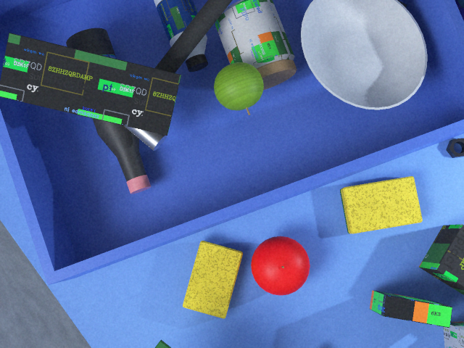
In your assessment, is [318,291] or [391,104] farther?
[318,291]

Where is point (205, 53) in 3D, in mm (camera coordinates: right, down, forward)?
(-39, -177, 859)

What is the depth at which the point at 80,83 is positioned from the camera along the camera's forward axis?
0.686 metres

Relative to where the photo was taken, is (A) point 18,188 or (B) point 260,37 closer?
(A) point 18,188

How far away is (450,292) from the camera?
0.823 metres

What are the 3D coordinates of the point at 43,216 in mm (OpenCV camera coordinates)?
(-240, 54, 747)

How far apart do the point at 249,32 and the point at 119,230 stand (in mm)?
328

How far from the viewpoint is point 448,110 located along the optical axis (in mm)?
848

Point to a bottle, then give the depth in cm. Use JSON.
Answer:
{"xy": [176, 23], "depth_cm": 81.0}

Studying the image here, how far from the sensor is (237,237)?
0.832m

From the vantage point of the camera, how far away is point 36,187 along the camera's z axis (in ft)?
2.498

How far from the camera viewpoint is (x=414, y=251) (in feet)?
2.722

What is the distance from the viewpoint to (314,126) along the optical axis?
0.846 meters

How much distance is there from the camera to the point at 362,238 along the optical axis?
832 mm

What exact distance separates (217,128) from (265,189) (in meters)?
0.112

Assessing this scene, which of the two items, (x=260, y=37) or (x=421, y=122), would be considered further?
(x=421, y=122)

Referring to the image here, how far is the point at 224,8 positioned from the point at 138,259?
14.35 inches

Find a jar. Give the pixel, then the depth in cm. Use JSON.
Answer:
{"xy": [257, 40], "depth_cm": 77.1}

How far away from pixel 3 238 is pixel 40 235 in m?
0.958
